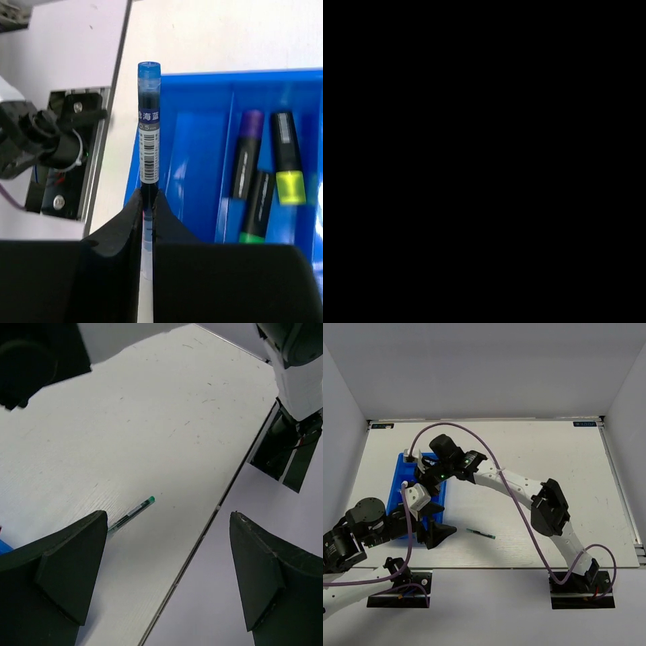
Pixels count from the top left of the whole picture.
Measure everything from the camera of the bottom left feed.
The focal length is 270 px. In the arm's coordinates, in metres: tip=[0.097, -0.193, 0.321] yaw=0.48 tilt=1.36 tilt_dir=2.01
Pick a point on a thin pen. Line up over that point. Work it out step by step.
Thin pen: at (130, 516)
Spot straight below the gripper: (138, 583)
Gap right in the image ~ -0.023 m
Gap up in the image ~ 0.110 m
Image right, in the arm's axes = (cos(yaw), sin(yaw)) = (cos(0.48), sin(0.48)) = (0.887, 0.462)
Image up, in the arm's axes = (-sin(yaw), cos(yaw)) = (-0.462, 0.887)
Move = gap right * image right + gap up * image up = -0.023 * (0.887, 0.462) + 0.110 * (-0.462, 0.887) = (-0.071, 0.087) m
Target = tip + move = (0.097, -0.193) + (-0.071, 0.087) = (0.026, -0.106) m
Distance to move = sqrt((-0.071)**2 + 0.087**2) = 0.112 m
Lined up before moving (within 0.02 m)? 0.112 >= 0.02, so no
